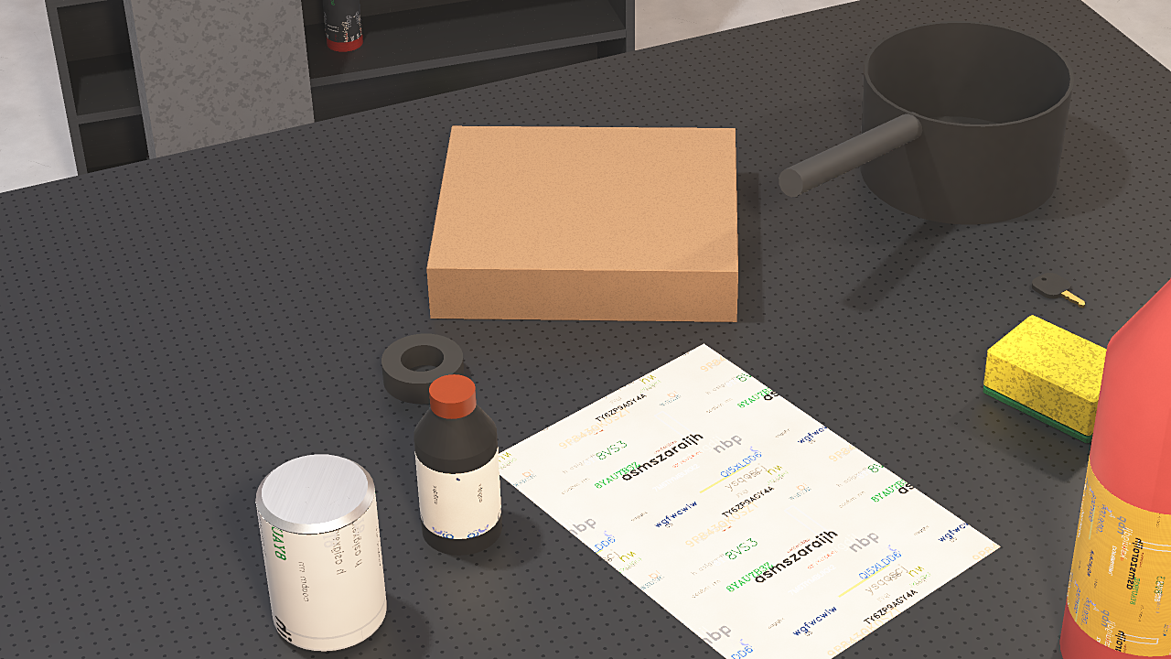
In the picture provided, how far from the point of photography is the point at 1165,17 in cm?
356.4

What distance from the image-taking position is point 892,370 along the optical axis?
5.272 feet

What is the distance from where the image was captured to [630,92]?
193.3 cm

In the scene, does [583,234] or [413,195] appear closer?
[583,234]

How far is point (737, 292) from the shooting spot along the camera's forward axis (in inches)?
66.49

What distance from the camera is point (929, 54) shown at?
1846 mm

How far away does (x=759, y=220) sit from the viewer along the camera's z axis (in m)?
1.768

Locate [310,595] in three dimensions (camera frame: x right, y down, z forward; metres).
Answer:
(-0.172, 0.166, 1.350)

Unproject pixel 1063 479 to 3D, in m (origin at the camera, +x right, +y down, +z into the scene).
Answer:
(0.333, 0.104, 1.506)

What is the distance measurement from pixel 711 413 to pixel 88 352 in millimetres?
477

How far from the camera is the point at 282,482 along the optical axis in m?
1.350

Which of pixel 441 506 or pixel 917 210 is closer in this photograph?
pixel 441 506

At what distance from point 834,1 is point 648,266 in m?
2.090

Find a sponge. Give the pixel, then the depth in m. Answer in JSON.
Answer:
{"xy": [1047, 375], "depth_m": 1.534}

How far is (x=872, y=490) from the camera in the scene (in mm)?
1500

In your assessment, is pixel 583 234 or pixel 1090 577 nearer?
pixel 1090 577

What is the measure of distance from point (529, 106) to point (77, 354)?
1.596ft

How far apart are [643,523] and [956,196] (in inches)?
17.36
